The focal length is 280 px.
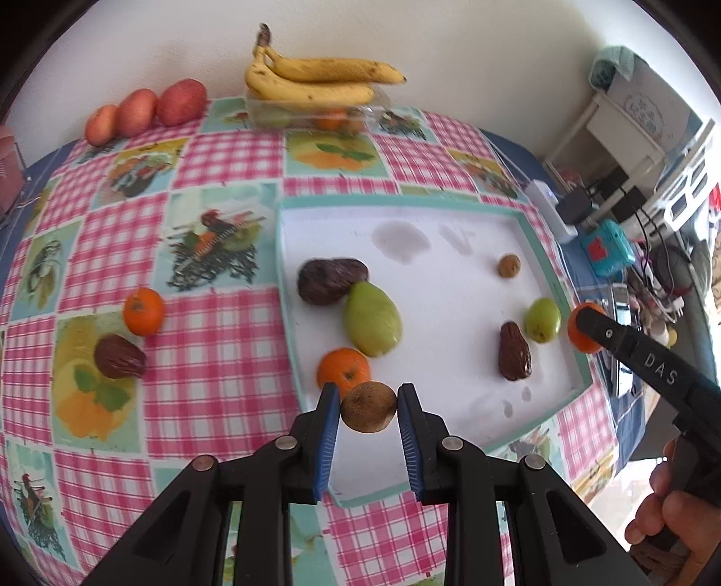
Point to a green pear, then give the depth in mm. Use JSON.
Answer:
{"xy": [372, 318], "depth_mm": 175}

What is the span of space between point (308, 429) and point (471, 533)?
60 millimetres

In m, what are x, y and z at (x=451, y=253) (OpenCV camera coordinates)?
(0.086, -0.064, 0.261)

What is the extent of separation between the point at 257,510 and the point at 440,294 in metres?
0.220

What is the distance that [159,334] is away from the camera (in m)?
0.165

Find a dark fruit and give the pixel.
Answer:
[120, 357]

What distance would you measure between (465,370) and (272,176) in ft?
0.839

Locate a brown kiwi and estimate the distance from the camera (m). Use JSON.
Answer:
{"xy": [368, 413], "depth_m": 0.116}

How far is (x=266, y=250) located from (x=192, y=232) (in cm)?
7.5

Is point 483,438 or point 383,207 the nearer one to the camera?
point 483,438

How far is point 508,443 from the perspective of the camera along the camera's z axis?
172 millimetres

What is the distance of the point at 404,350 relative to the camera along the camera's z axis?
208mm

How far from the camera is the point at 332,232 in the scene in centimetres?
23.3

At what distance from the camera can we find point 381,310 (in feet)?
0.579

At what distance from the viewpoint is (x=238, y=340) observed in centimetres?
18.2

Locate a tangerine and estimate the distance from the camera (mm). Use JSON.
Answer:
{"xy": [143, 311], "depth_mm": 144}

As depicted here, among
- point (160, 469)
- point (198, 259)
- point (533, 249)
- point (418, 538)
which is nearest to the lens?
point (160, 469)

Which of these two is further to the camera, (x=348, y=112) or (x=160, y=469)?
(x=348, y=112)

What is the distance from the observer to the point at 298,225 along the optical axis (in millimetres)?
227

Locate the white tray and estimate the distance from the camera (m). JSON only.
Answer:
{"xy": [451, 235], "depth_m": 0.271}

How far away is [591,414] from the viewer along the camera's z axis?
238 mm

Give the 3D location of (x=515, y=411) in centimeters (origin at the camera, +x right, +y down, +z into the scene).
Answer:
(13.7, 8.6, 21.5)

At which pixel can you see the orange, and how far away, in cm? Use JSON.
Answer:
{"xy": [580, 337], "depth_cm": 15.2}
